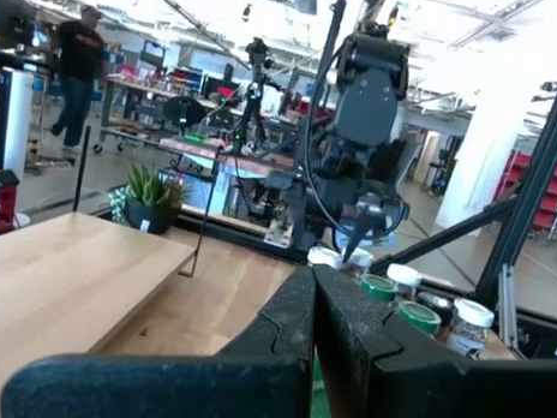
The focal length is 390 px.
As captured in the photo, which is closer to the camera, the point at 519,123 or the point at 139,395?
the point at 139,395

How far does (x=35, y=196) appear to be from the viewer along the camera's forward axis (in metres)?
3.06

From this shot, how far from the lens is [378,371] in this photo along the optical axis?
2.27 inches

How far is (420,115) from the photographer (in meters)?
4.39

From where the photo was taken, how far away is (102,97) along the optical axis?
4.14m

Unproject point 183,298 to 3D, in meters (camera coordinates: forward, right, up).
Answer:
(0.520, -0.128, -0.120)

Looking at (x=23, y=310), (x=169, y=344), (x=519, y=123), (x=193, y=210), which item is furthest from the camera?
(x=519, y=123)

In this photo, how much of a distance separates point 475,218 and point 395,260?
17.0cm

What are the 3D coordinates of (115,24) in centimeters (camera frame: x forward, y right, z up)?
(400.7, -168.4, 190.7)

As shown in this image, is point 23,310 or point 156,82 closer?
point 23,310

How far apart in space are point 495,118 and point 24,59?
14.220ft

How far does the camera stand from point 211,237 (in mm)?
788

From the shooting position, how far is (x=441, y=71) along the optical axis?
4.23 metres

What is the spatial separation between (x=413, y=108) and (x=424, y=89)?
228mm

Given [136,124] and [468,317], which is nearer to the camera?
[468,317]

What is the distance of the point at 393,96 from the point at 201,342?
340 mm

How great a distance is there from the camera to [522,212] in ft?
2.30

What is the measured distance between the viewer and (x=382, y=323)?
6.9 cm

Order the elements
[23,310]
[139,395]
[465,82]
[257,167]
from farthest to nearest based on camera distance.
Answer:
1. [465,82]
2. [257,167]
3. [23,310]
4. [139,395]

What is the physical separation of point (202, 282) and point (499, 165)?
4.03m

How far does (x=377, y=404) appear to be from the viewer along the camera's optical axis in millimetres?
58

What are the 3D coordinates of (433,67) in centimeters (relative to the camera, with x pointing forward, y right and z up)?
(423.4, 169.0, 153.4)

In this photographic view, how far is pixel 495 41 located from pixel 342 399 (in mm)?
4816
